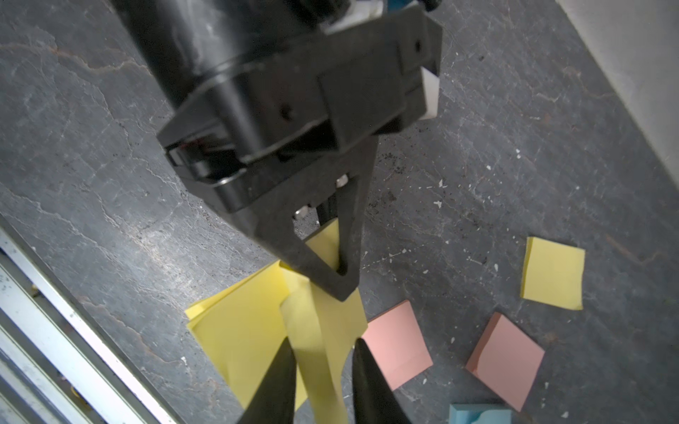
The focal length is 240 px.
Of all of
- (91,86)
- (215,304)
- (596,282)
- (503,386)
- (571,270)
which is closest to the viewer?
(215,304)

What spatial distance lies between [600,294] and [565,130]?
22.8 centimetres

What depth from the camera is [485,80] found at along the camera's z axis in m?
0.325

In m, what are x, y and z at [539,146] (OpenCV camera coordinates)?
(0.302, -0.088, 0.337)

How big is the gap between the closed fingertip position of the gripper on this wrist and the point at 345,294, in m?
0.033

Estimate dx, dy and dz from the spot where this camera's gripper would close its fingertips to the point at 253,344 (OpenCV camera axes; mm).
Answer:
(-32, 2, 7)

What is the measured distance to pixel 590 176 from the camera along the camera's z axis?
352mm

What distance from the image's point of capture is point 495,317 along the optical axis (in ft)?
0.991

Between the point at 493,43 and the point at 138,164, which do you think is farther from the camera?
the point at 493,43

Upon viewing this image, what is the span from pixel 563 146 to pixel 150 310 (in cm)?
55.7

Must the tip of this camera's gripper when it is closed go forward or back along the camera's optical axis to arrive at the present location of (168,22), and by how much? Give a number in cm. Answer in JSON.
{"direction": "back", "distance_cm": 4.3}

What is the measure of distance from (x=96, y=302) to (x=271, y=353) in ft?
0.737

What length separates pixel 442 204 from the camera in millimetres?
301

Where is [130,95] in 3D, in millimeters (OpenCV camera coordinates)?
(-197, -110, 239)

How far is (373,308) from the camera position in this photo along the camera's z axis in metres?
0.276

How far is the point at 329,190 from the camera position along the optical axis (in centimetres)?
8.9

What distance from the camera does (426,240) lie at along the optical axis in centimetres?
29.4

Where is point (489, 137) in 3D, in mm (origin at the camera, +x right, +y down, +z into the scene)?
(220, -94, 321)

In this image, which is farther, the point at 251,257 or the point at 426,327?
the point at 426,327

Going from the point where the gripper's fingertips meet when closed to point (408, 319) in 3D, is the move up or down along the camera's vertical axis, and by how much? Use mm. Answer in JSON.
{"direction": "down", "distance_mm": 67}

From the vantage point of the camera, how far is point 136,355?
0.227 metres

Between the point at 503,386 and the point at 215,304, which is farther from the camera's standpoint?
the point at 503,386

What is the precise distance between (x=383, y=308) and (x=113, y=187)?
30.5cm

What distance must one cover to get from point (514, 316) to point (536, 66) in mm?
331

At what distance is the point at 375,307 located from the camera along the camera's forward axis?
0.276 m

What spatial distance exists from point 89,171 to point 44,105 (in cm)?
7.0

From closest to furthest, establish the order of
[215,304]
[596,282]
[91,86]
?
[215,304] < [91,86] < [596,282]
